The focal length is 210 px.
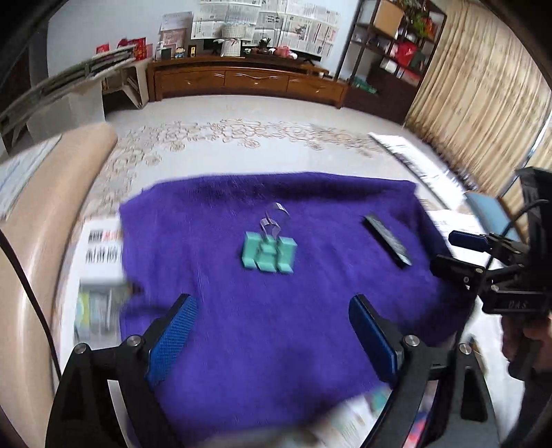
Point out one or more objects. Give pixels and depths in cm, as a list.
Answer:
- wooden cabinet (248,80): 144.5 cm
- teal binder clip (268,253): 18.3 cm
- purple fuzzy cloth (276,327): 15.8 cm
- patterned floor (242,138): 31.9 cm

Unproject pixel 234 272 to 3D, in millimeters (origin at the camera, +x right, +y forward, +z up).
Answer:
(-33, 178, -28)

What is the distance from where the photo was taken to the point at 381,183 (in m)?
0.253

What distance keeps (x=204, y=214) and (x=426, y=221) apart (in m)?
0.281

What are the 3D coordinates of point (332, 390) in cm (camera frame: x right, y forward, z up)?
(4.6, 13.1, -11.8)

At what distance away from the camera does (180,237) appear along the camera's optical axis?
0.578 feet

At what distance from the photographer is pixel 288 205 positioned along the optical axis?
0.761 ft

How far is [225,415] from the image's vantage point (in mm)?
107

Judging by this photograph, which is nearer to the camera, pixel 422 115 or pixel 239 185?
pixel 239 185

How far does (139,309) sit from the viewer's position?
0.112 meters

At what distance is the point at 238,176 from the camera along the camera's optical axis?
0.204m

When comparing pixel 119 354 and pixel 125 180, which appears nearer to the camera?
pixel 119 354

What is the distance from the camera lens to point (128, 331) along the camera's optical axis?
10.5 centimetres

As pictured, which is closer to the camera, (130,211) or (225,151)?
(130,211)

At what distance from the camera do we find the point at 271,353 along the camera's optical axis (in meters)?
0.145

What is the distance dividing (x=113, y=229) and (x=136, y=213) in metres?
0.057

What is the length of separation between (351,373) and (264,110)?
66.21 inches

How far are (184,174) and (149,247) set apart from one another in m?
0.140
